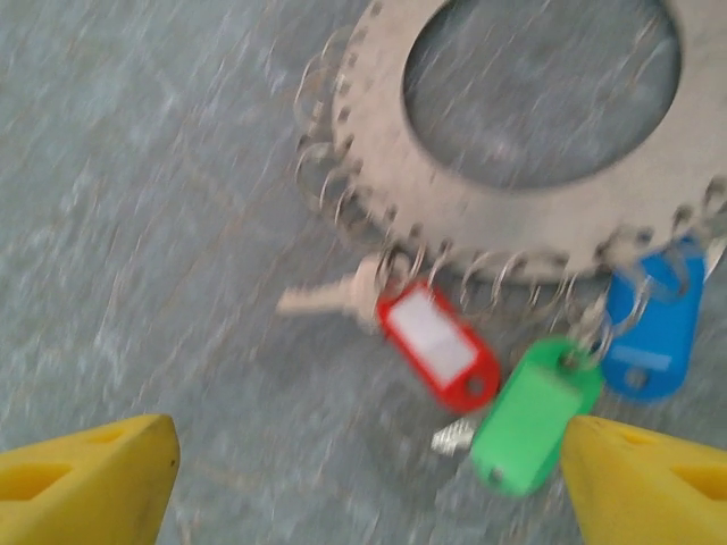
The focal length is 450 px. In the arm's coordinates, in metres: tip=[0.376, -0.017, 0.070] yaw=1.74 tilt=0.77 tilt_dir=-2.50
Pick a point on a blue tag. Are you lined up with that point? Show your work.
Blue tag: at (653, 329)
Going straight down, the gripper lands at: (438, 412)
Error right in the picture ≈ 0.062 m
Error up in the picture ≈ 0.025 m
Picture right, in the arm's axes = (cos(yaw), sin(yaw)) = (cos(1.74), sin(1.74)) = (-0.168, 0.986)
Picture up, in the arm's axes = (-sin(yaw), cos(yaw)) = (-0.986, -0.168)
Move = error right · picture right + error up · picture up = 0.062 · (-0.168, 0.986) + 0.025 · (-0.986, -0.168) = (-0.035, 0.057) m
Goal = tip + move = (0.376, -0.017) + (-0.035, 0.057) = (0.341, 0.040) m
Distance to move = √((-0.035)² + 0.057²) = 0.067 m
Lined up (within 0.02 m)? 0.067 ≥ 0.02, so no
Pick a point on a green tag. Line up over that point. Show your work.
Green tag: at (534, 414)
Going straight down, the gripper lands at: (438, 412)
Error right in the picture ≈ 0.030 m
Error up in the picture ≈ 0.001 m
Picture right, in the arm's axes = (cos(yaw), sin(yaw)) = (cos(1.74), sin(1.74)) = (-0.168, 0.986)
Picture up, in the arm's axes = (-sin(yaw), cos(yaw)) = (-0.986, -0.168)
Move = error right · picture right + error up · picture up = 0.030 · (-0.168, 0.986) + 0.001 · (-0.986, -0.168) = (-0.006, 0.029) m
Goal = tip + move = (0.376, -0.017) + (-0.006, 0.029) = (0.370, 0.012) m
Distance to move = √((-0.006)² + 0.029²) = 0.030 m
Already lined up (within 0.02 m)? 0.030 ≥ 0.02, so no
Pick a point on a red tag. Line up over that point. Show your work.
Red tag: at (437, 346)
Going straight down, the gripper lands at: (438, 412)
Error right in the picture ≈ 0.001 m
Error up in the picture ≈ 0.021 m
Picture right, in the arm's axes = (cos(yaw), sin(yaw)) = (cos(1.74), sin(1.74)) = (-0.168, 0.986)
Picture up, in the arm's axes = (-sin(yaw), cos(yaw)) = (-0.986, -0.168)
Move = error right · picture right + error up · picture up = 0.001 · (-0.168, 0.986) + 0.021 · (-0.986, -0.168) = (-0.021, -0.003) m
Goal = tip + move = (0.376, -0.017) + (-0.021, -0.003) = (0.355, -0.020) m
Distance to move = √((-0.021)² + (-0.003)²) = 0.021 m
Already lined up (within 0.02 m)? 0.021 ≥ 0.02, so no
